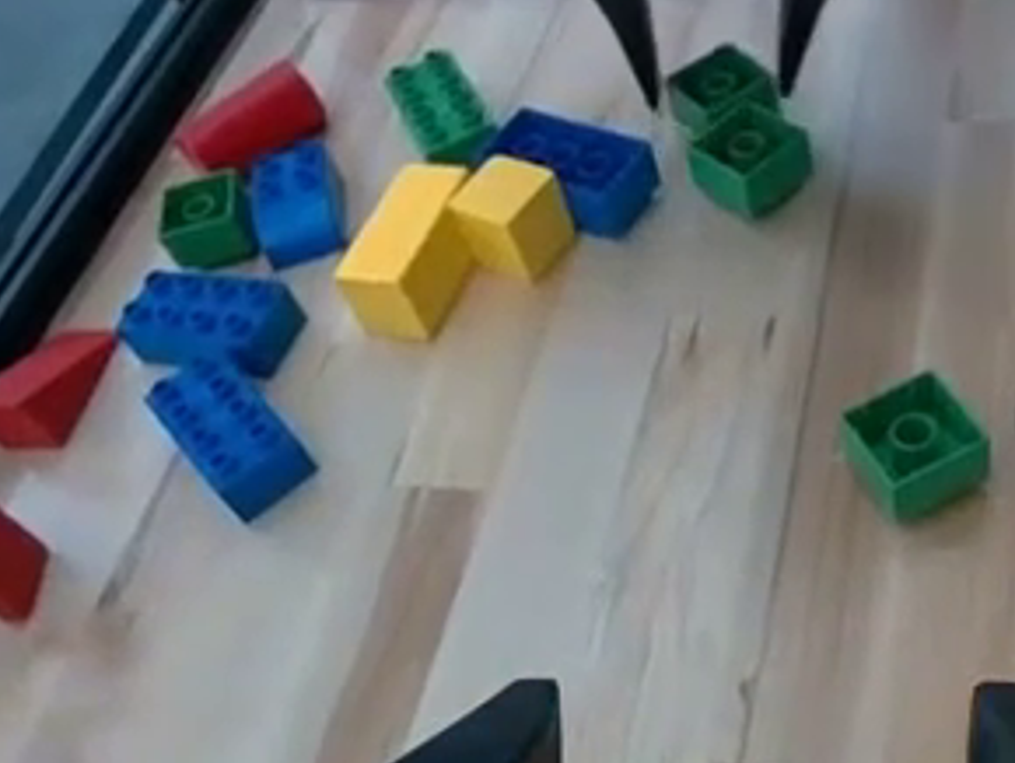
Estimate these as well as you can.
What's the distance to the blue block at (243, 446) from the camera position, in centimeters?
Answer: About 38.0 cm from the camera.
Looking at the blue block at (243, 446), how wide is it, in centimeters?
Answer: It's about 3.1 cm across.
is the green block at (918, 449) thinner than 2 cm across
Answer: No.
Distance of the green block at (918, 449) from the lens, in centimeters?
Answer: Roughly 32.0 cm from the viewpoint.
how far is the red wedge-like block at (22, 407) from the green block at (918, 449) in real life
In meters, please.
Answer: Approximately 0.322 m.
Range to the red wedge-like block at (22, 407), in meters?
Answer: The camera is 0.413 m from the red wedge-like block at (22, 407).
